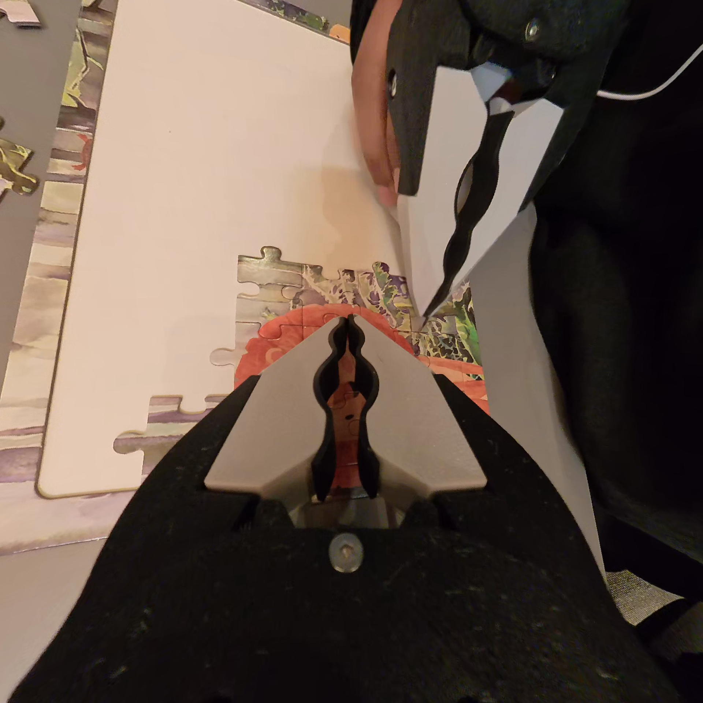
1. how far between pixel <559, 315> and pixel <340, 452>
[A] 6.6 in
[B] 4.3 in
A
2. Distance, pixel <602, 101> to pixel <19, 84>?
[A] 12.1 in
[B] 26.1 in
A
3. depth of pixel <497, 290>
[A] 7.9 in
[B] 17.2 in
A
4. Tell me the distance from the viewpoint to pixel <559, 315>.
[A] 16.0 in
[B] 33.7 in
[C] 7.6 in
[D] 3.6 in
C
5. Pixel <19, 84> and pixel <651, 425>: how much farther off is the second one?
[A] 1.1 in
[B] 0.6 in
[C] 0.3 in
A
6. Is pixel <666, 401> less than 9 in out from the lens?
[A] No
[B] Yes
B
